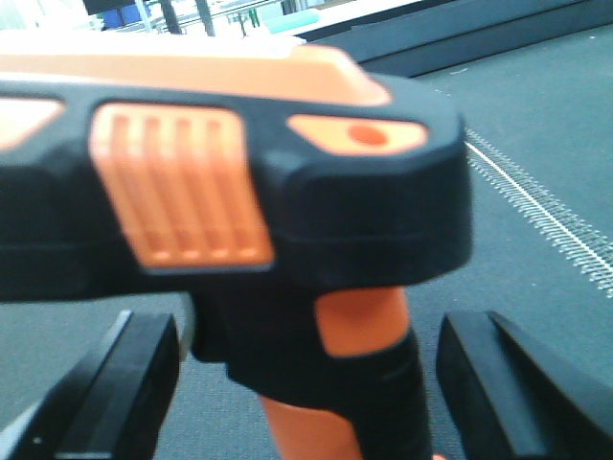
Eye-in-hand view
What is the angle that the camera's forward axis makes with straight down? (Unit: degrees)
60

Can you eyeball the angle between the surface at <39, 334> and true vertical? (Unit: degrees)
90

